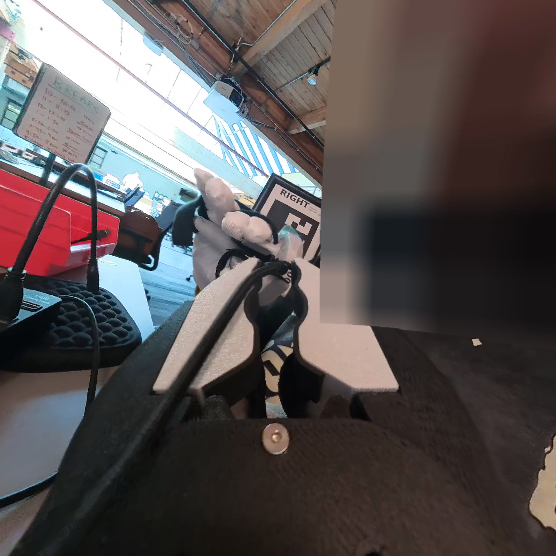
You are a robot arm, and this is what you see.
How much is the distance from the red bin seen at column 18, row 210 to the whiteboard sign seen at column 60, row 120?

approximately 116.5 cm

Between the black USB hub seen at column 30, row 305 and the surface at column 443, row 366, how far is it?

approximately 35.0 cm

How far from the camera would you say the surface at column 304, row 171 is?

approximately 485.3 cm

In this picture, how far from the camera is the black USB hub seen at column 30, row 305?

approximately 19.7 cm

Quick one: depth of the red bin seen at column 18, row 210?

approximately 29.7 cm

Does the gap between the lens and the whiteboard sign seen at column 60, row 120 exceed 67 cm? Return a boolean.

true

